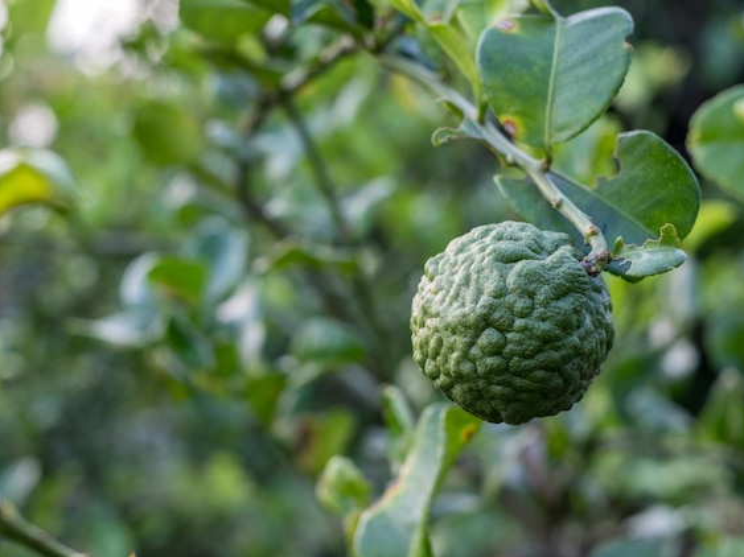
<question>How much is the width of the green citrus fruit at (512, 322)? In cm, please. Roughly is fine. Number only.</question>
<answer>5</answer>
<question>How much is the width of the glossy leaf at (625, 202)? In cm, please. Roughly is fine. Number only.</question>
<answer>4</answer>
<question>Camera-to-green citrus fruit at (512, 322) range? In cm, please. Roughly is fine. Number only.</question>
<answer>38</answer>
